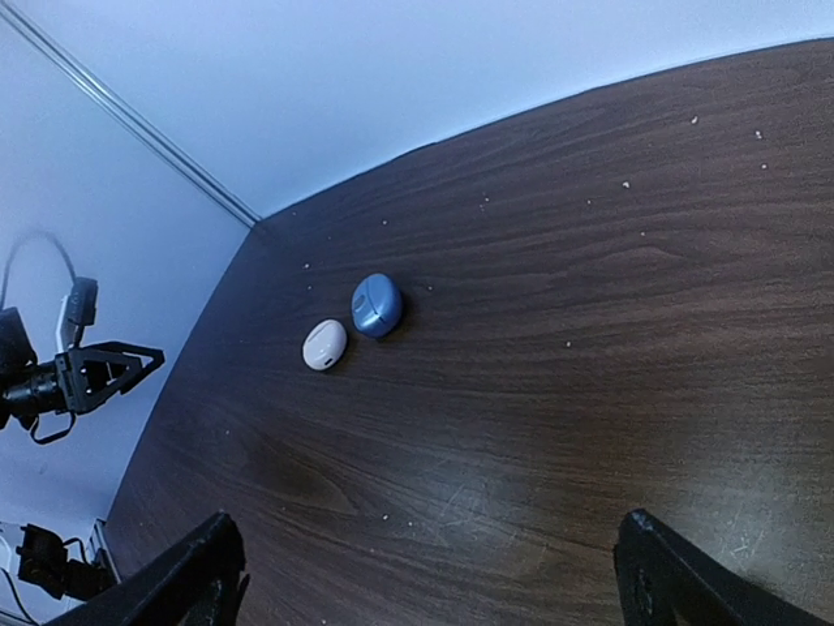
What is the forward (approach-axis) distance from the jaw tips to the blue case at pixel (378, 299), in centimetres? Approximately 27.8 cm
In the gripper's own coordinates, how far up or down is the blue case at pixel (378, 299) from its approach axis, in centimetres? Down by 5.2 cm
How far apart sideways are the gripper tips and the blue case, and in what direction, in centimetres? Left by 4.0 cm
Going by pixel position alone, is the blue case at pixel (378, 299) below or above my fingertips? Above
